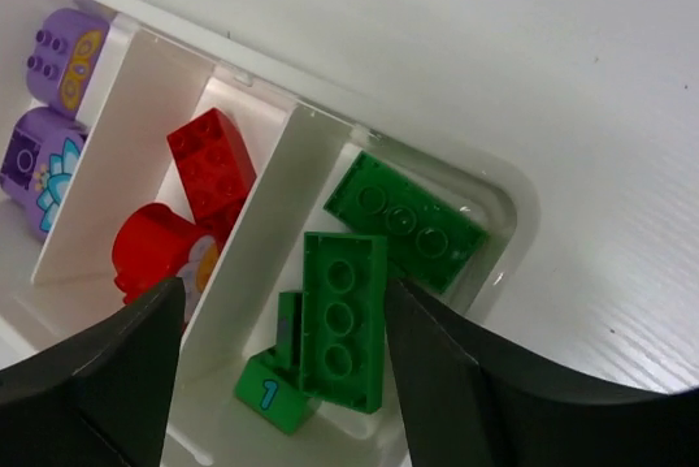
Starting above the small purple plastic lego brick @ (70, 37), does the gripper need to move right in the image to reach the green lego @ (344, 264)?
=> yes
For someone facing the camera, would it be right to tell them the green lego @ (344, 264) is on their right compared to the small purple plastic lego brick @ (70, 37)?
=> no
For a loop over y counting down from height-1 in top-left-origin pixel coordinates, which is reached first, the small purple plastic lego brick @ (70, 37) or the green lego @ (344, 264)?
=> the green lego
